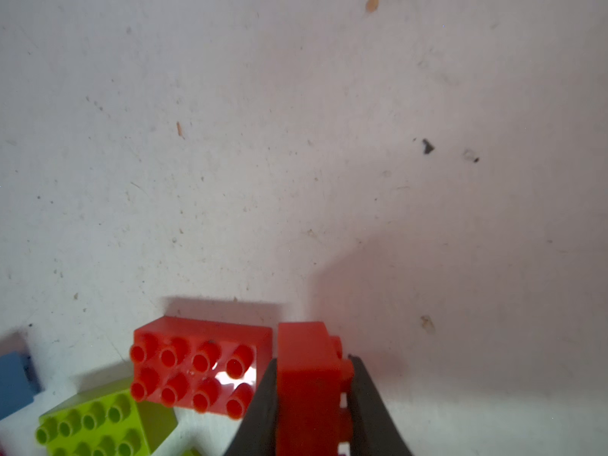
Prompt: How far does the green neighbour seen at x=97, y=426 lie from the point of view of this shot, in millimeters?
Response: approximately 128 mm

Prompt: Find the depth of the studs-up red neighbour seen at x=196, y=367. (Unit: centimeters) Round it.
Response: approximately 11 cm

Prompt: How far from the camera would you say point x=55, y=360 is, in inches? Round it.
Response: approximately 6 in

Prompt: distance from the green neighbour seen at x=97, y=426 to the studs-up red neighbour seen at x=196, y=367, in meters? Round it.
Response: approximately 0.07 m

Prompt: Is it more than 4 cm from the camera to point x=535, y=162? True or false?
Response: true

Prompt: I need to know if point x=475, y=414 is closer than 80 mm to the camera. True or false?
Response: false

